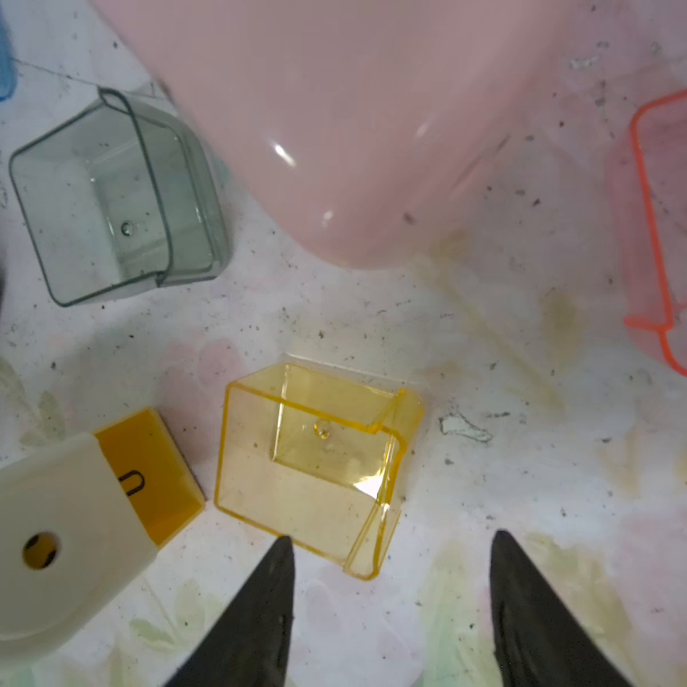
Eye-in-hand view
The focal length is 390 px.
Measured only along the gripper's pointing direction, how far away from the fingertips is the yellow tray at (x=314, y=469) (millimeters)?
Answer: 52 mm.
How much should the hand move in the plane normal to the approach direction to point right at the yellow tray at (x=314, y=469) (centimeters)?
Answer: Left: 3.1 cm / down: 2.5 cm.
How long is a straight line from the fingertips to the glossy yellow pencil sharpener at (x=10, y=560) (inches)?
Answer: 3.8 in.
